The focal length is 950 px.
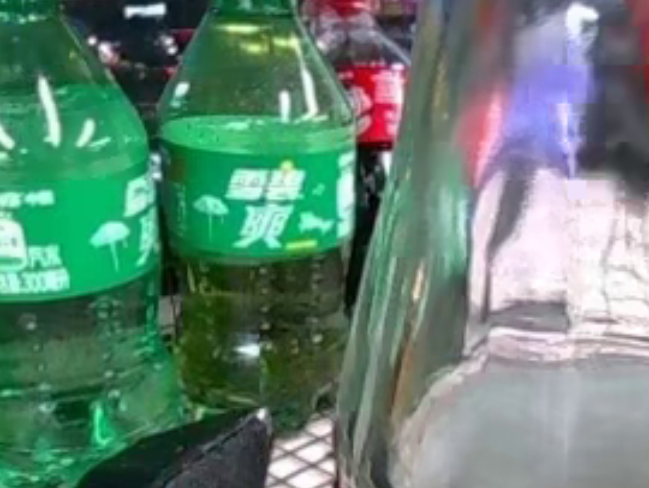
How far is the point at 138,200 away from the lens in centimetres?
28.3

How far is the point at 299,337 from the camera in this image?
320 mm

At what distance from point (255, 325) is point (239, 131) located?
6.3cm

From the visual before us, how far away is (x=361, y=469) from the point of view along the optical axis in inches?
3.40

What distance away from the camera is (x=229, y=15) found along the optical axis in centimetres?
30.7

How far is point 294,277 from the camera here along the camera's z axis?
312mm

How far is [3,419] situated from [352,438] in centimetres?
22.1

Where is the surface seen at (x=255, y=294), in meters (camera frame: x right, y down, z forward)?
(-0.021, 0.017, 0.313)

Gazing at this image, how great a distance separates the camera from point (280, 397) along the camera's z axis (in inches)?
12.86

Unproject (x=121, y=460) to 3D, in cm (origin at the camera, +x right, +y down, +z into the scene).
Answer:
(-1.7, 1.9, 8.4)

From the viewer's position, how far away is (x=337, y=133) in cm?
31.4

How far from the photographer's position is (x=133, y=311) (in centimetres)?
28.7

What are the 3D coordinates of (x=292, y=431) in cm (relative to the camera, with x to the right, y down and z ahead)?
(-1.1, 6.5, 33.4)

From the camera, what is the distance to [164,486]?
7.7cm
